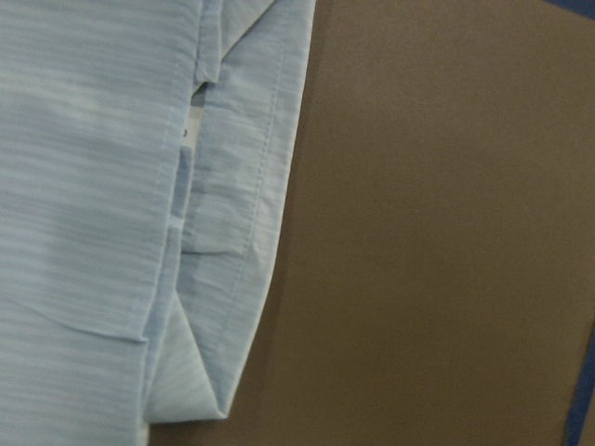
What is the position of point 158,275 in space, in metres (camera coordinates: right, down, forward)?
(-0.058, 0.022, 0.179)

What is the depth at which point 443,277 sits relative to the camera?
0.654ft

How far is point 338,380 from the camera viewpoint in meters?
0.195

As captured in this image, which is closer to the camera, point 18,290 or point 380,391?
point 18,290

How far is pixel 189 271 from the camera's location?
0.602ft

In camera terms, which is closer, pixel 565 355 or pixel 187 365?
pixel 187 365

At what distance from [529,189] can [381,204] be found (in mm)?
72

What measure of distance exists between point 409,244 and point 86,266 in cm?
13.9

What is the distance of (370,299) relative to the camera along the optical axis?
0.643ft

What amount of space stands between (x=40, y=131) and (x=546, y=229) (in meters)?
0.228

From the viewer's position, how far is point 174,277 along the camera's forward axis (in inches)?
7.06

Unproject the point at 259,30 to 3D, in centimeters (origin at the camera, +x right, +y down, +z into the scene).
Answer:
(-1.7, -8.2, 18.4)

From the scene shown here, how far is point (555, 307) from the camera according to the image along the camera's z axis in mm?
206

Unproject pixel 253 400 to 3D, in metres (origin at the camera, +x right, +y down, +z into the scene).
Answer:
(-0.020, 0.080, 0.191)

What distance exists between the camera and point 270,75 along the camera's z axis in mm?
185

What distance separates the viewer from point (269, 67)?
0.185 metres

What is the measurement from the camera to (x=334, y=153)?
0.632ft

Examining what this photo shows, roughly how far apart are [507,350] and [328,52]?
0.162 metres

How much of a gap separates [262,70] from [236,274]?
89 mm

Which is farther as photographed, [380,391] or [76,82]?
[380,391]

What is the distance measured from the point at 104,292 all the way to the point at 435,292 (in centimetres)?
14.5
